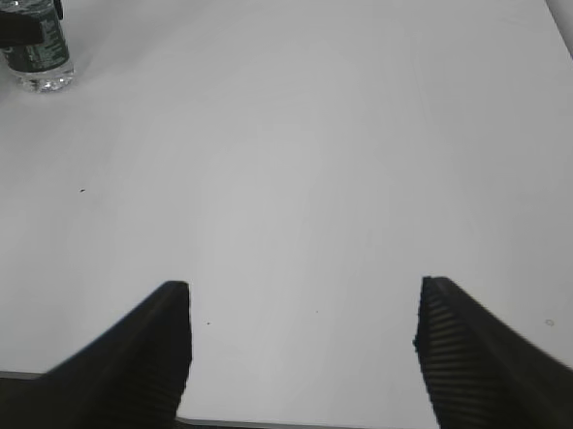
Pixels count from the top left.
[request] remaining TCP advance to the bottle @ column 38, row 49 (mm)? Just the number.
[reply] 377
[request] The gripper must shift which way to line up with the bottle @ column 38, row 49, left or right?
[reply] left
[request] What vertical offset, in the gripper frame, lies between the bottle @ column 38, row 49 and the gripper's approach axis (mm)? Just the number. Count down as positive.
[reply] -29
